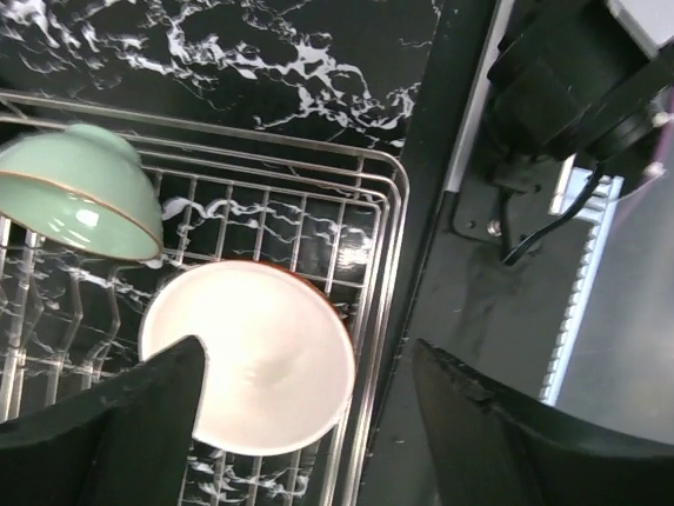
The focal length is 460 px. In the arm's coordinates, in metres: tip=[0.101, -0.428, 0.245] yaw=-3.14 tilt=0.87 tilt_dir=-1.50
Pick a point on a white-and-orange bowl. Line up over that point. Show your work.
White-and-orange bowl: at (249, 352)
Where the gripper would land: (324, 325)
Offset right in the picture: about -0.048 m
Offset up in the picture: about -0.021 m
Picture right, in the arm's axes = (cos(yaw), sin(yaw)) = (cos(-3.14), sin(-3.14)) = (-1.000, -0.002)
Picture up, in the arm's axes = (-sin(yaw), cos(yaw)) = (0.002, -1.000)
Move = offset right * picture right + offset up * picture up = -0.048 * (-1.000, -0.002) + (-0.021) * (0.002, -1.000) = (0.048, 0.021) m
Goal = tip + move = (0.101, -0.428) + (0.048, 0.021) = (0.149, -0.407) m
Length of the move = sqrt(0.048^2 + 0.021^2) = 0.052 m
Lined up before the move (within 0.02 m)? 0.052 >= 0.02, so no
